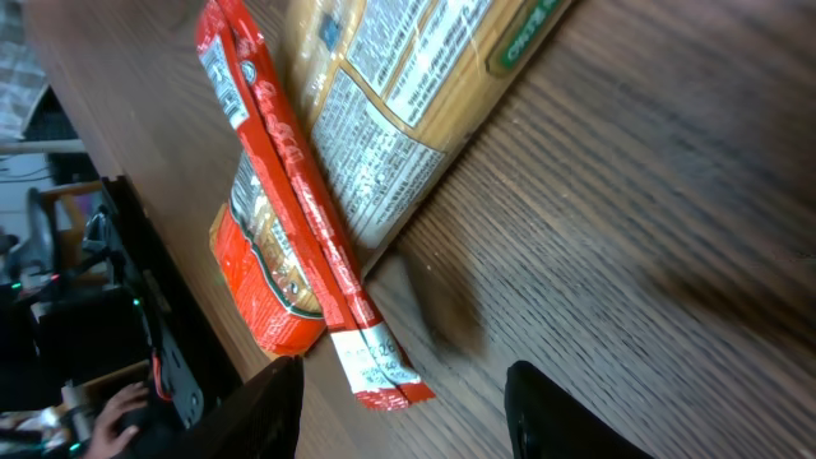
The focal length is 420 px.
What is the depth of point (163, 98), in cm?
30.2
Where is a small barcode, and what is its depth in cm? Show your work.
Location: (213, 59)
Edge pixels: (210, 48), (239, 125)
Size in the image = sqrt((239 - 210)**2 + (125 - 48)**2) = 82 px
Real size ~ 2.9 cm
Distance = focal length * real size / size in the image = 420 * 2.9 / 82 = 14.9 cm
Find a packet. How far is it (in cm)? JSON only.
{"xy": [278, 195], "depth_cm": 14.7}
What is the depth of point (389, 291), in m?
0.178
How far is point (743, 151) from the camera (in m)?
0.091
